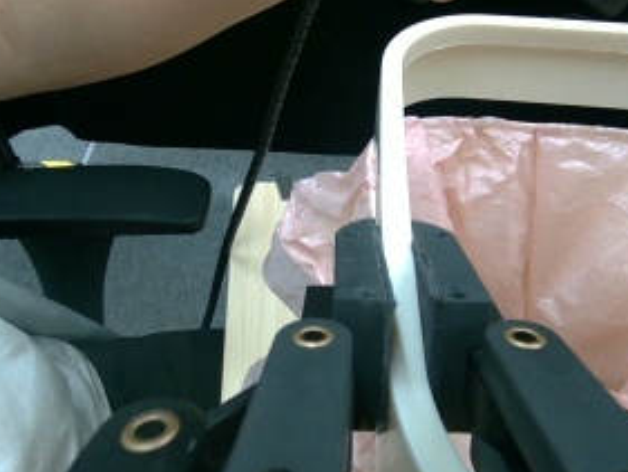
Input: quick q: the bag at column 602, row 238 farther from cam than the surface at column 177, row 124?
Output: no
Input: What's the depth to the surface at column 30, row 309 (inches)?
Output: 17.9 inches
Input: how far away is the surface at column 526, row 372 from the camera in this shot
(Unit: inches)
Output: 2.4 inches
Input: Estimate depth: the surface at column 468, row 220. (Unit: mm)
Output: 220 millimetres
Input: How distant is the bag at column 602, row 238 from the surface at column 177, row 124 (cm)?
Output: 137.1 centimetres
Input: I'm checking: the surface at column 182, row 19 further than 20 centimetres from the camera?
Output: yes
